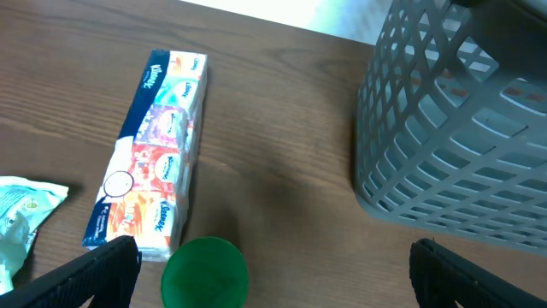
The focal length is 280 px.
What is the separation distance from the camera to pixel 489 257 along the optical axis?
34.5 centimetres

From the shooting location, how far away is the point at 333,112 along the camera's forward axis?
44.0 centimetres

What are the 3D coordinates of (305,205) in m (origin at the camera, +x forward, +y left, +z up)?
(0.346, -0.037, -0.064)

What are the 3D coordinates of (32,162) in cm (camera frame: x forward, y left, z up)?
(32.1, 28.3, -1.0)

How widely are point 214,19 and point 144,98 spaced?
0.280 m

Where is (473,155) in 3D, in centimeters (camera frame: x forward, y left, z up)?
(18.6, -13.4, -0.1)

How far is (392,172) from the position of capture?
257mm

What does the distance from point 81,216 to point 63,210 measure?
0.020m

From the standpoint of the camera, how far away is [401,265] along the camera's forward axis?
323mm

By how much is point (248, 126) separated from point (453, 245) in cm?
31.0

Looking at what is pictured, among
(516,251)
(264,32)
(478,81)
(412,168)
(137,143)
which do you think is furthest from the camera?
(264,32)

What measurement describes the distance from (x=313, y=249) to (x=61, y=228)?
271 mm

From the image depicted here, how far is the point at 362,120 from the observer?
1.151ft

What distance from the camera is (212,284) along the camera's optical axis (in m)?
0.209

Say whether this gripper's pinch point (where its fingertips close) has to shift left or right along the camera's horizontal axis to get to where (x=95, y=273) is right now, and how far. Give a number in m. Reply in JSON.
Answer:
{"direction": "left", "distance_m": 0.048}

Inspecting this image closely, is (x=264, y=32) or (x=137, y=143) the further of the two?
(x=264, y=32)

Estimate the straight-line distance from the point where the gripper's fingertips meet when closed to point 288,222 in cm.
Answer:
24.0

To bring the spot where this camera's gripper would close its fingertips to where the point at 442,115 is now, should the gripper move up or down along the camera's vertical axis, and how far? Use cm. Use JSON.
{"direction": "up", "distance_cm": 6.1}

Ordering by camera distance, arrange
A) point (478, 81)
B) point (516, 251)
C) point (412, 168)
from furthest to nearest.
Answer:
point (516, 251), point (412, 168), point (478, 81)

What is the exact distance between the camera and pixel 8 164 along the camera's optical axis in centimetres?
31.5

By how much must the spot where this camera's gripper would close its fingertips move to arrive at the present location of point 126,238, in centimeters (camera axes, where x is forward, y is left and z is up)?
(-0.5, 4.8, 0.6)

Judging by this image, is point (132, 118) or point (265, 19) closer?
point (132, 118)

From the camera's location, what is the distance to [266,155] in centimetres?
37.7

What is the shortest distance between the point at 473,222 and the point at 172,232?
29.6 centimetres

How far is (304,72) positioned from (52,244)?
415 millimetres

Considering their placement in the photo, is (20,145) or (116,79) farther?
(116,79)

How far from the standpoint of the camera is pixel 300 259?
309 millimetres
